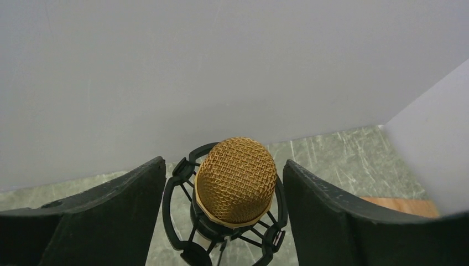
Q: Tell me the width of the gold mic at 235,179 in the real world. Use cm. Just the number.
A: 4.3
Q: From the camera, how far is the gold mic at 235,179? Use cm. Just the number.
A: 12.4
